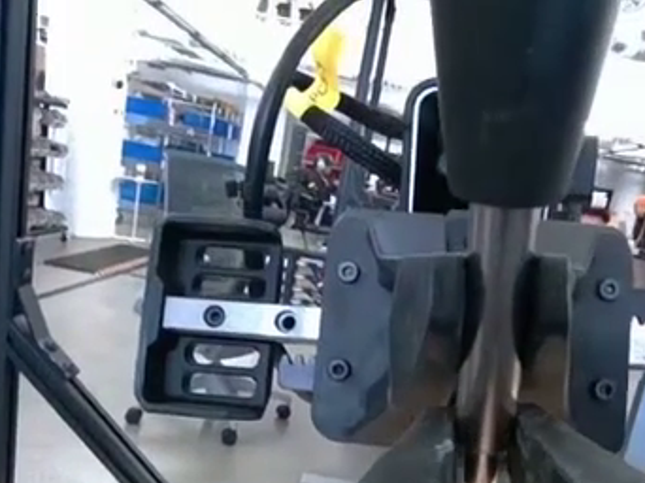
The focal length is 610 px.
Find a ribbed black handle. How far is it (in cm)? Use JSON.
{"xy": [523, 46], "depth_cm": 6.9}
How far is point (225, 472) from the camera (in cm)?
222.3
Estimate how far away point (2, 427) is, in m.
0.468
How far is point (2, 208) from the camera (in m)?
0.426
